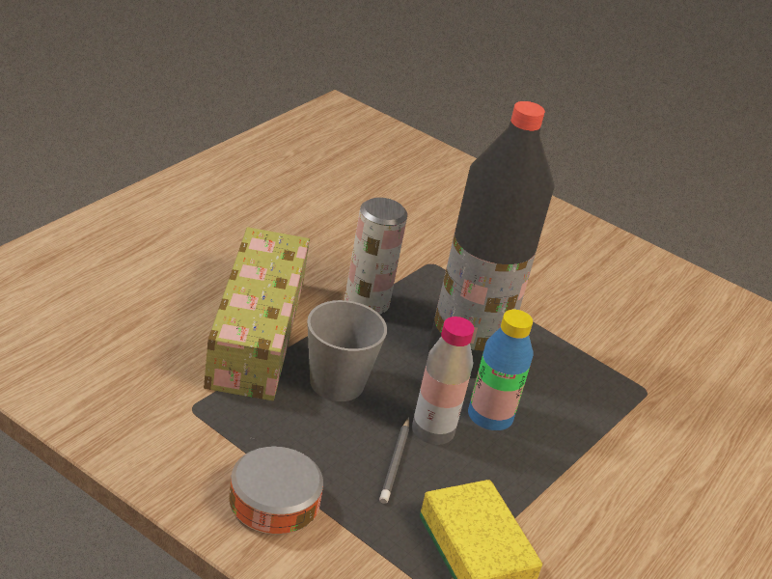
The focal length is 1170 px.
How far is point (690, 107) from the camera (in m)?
4.150
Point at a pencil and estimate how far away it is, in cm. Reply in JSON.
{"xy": [395, 462], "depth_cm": 115.4}
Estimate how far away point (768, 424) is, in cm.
130.9
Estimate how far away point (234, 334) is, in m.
1.179
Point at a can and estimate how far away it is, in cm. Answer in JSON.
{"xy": [376, 253], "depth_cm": 129.2}
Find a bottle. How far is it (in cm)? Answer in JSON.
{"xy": [497, 231], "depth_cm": 117.6}
